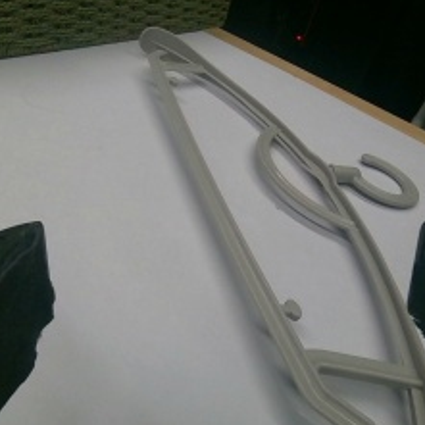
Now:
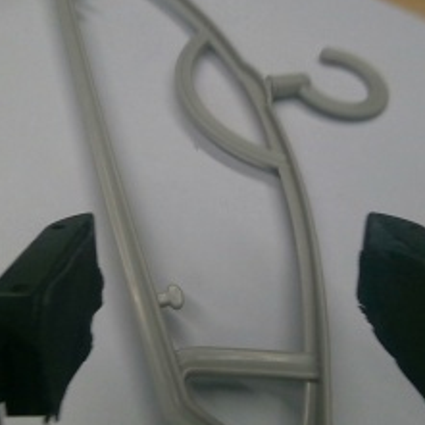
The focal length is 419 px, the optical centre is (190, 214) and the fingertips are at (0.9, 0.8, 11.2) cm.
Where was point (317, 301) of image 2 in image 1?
[406, 330]
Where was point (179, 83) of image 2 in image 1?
[261, 160]
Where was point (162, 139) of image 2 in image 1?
[253, 197]
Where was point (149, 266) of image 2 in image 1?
[268, 285]
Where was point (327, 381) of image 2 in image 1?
out of view
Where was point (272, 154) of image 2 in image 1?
[343, 220]
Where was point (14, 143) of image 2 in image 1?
[131, 183]
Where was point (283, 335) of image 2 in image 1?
[378, 353]
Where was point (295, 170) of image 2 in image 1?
[364, 232]
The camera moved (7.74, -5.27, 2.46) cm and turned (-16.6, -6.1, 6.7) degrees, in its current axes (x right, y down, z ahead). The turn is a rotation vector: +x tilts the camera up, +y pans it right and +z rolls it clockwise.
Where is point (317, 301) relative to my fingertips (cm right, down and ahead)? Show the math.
Match in image 1: (406, 330)
Lens distortion: small
With the camera's turn undone = (406, 330) rotated by (16.6, 6.1, -6.7) degrees = (464, 180)
Disparity in x = 464 - 317 = 147 px
Pixels from centre = 464 - 190 = 274 px
Depth = (focal length × move right - pixels from centre × move ahead) / disparity = (419 × 7.74 - 274 × 2.46) / 147 = (3243.06 - 674.04) / 147 = 2569.02 / 147 = 17.5 cm
Right of the camera = (x - centre x) × depth / focal length = (317 - 190) × 17.5 / 419 = 5.3 cm
Down from the camera = (y - centre y) × depth / focal length = (301 - 214) × 17.5 / 419 = 3.6 cm
Offset = (right, down, depth) - fingertips = (5.3, 3.6, 17.5) - (0.9, 0.8, 11.2) = (4.4, 2.8, 6.3) cm
Between the fingers? no
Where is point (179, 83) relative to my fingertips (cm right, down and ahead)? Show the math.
Match in image 1: (261, 160)
Lens distortion: small
With the camera's turn undone = (261, 160) rotated by (16.6, 6.1, -6.7) degrees = (301, 13)
Disparity in x = 301 - 179 = 122 px
Pixels from centre = 301 - 190 = 111 px
Depth = (focal length × move right - pixels from centre × move ahead) / disparity = (419 × 7.74 - 111 × 2.46) / 122 = (3243.06 - 273.06) / 122 = 2970 / 122 = 24.3 cm
Right of the camera = (x - centre x) × depth / focal length = (179 - 190) × 24.3 / 419 = -0.6 cm
Down from the camera = (y - centre y) × depth / focal length = (83 - 214) × 24.3 / 419 = -7.6 cm
Offset = (right, down, depth) - fingertips = (-0.6, -7.6, 24.3) - (0.9, 0.8, 11.2) = (-1.5, -8.4, 13.1) cm
Between the fingers? no
